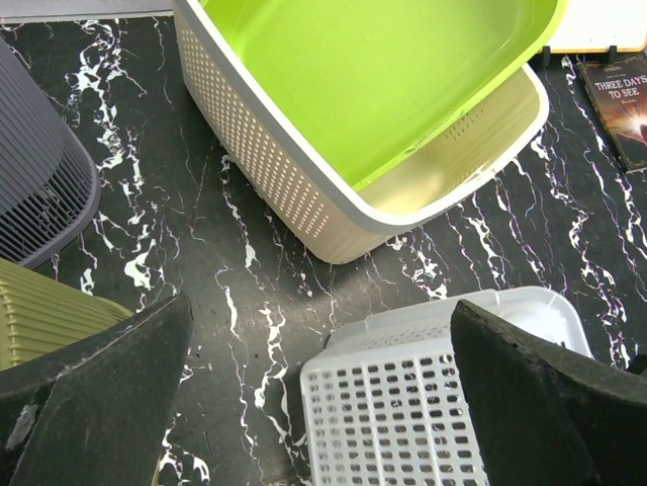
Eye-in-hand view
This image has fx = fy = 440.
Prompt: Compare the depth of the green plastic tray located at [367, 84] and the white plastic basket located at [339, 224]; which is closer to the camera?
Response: The white plastic basket is nearer the lens.

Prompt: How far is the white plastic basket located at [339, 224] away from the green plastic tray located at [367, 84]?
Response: 19.8 cm

